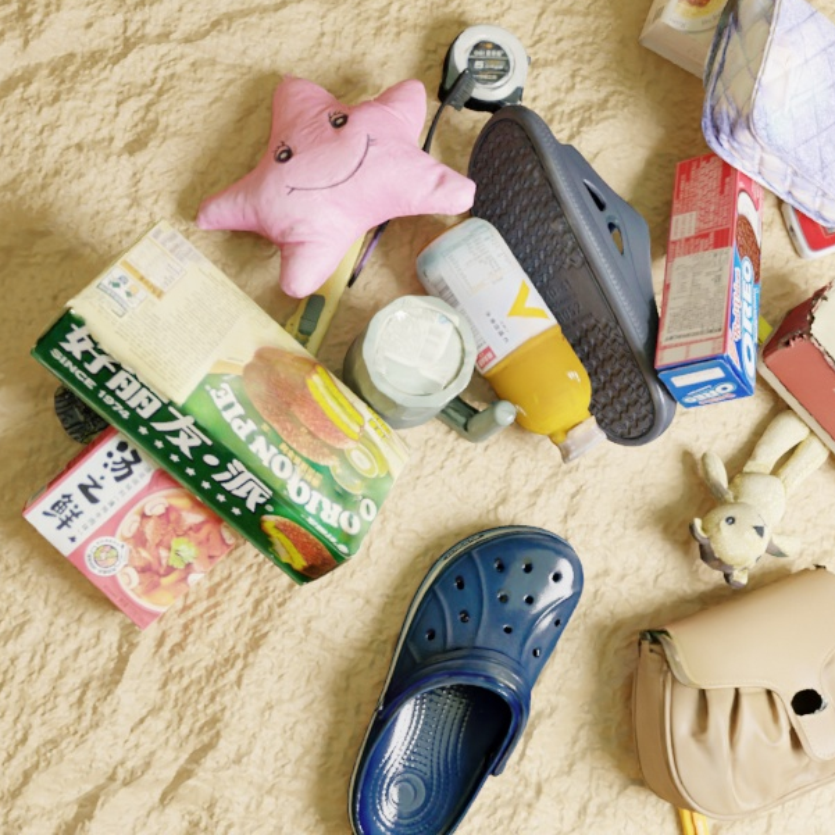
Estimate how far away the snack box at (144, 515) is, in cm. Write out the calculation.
Edge pixels: (66, 465), (194, 587)
Physical size ~ 11.9 cm
Apparent size = sqrt((194 - 66)**2 + (587 - 465)**2) = 177 px
Focal length ~ 1270 px
Depth = focal length * physical size / apparent size = 1270 * 11.9 / 177 = 85.4 cm
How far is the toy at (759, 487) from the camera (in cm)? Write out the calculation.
Edge pixels: (793, 412), (724, 580)
Physical size ~ 13.8 cm
Apparent size = sqrt((793 - 724)**2 + (580 - 412)**2) = 182 px
Depth = focal length * physical size / apparent size = 1270 * 13.8 / 182 = 96.3 cm
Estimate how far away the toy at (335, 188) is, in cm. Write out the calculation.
Edge pixels: (196, 225), (427, 103)
Physical size ~ 19.0 cm
Apparent size = sqrt((427 - 196)**2 + (225 - 103)**2) = 261 px
Depth = focal length * physical size / apparent size = 1270 * 19.0 / 261 = 92.5 cm
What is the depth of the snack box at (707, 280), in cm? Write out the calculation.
Edge pixels: (714, 154), (693, 408)
Physical size ~ 18.9 cm
Apparent size = sqrt((714 - 693)**2 + (408 - 154)**2) = 255 px
Depth = focal length * physical size / apparent size = 1270 * 18.9 / 255 = 94.1 cm
